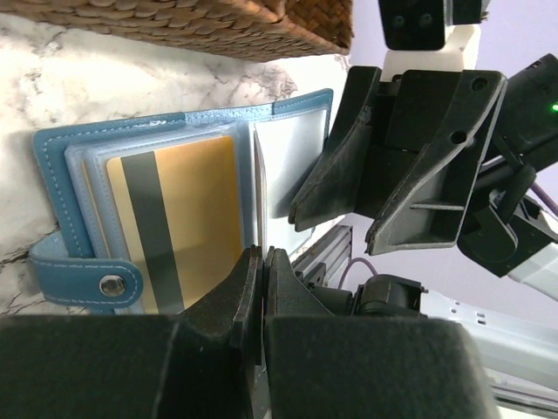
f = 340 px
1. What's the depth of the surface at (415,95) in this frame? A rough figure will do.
217 mm
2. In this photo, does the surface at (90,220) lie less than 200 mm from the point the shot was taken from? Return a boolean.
true
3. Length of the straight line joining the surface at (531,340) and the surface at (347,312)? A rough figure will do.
195 mm
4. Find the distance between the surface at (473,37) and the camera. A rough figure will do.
213 mm
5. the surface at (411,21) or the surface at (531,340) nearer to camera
the surface at (411,21)
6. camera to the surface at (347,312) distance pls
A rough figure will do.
419 mm
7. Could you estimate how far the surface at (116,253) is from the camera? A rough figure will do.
134 mm
